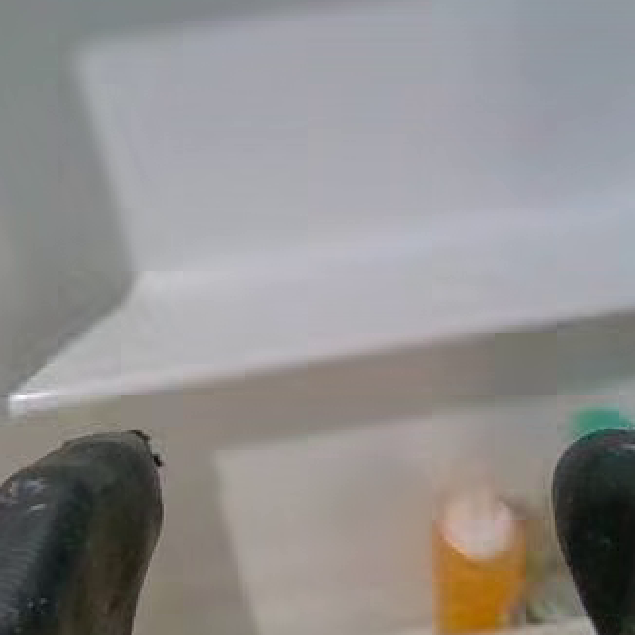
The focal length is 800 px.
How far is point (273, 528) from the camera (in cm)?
48.1
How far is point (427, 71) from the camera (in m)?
0.310
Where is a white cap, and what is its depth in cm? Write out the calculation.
Pixel: (478, 524)
Endpoints: (441, 524), (517, 524)
Size in the image = 517 - 441 = 76 px
Real size ≈ 4.4 cm
Distance = focal length × real size / size in the image = 800 × 4.4 / 76 = 46.3 cm
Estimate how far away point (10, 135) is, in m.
0.307
